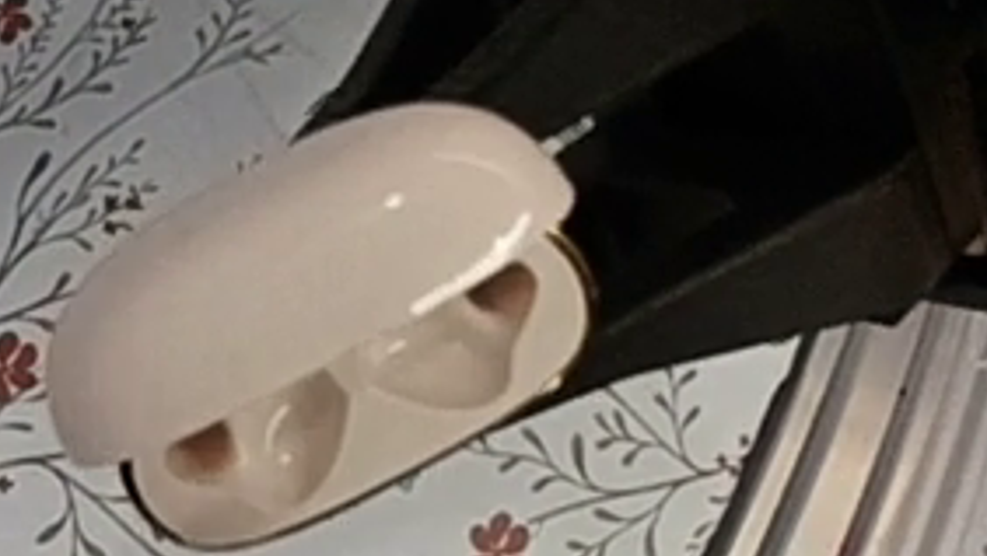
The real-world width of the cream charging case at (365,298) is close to 4.9 cm.
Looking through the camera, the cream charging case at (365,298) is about 9.9 cm away.
